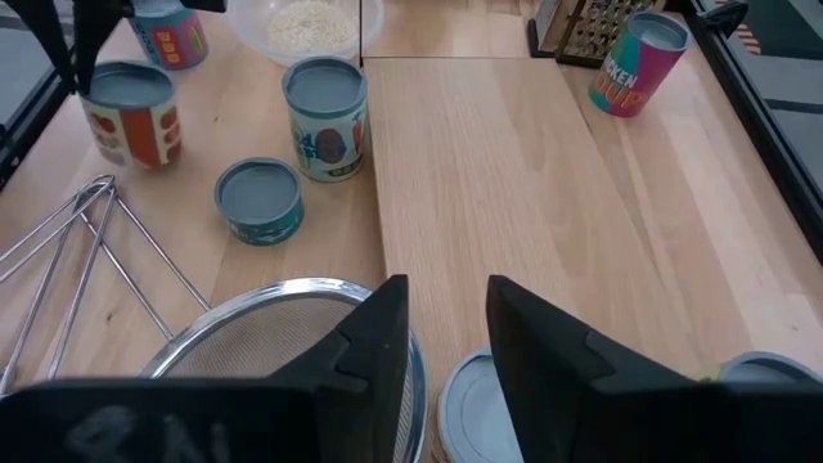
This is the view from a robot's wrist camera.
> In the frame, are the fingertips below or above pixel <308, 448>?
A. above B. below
A
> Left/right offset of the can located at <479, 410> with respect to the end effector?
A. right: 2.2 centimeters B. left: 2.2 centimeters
A
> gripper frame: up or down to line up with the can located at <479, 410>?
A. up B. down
B
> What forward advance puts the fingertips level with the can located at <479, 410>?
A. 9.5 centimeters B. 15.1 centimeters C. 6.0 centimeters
C
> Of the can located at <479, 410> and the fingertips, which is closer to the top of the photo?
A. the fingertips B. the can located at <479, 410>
A
